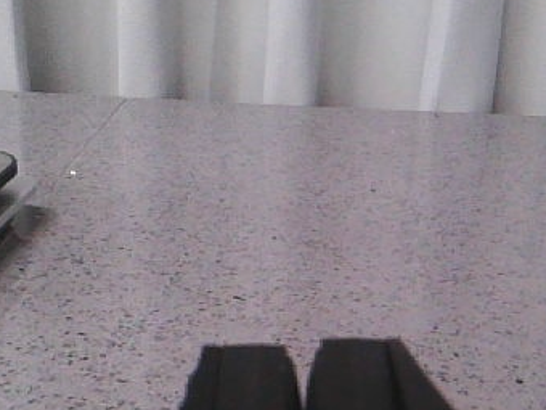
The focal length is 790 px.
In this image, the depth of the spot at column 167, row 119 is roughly 63.7 cm.
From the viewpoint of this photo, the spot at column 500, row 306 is 36.7 cm away.
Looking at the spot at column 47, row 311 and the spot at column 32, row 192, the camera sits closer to the spot at column 47, row 311.
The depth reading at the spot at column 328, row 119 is 65.7 cm.
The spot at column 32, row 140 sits 57.3 cm from the camera.
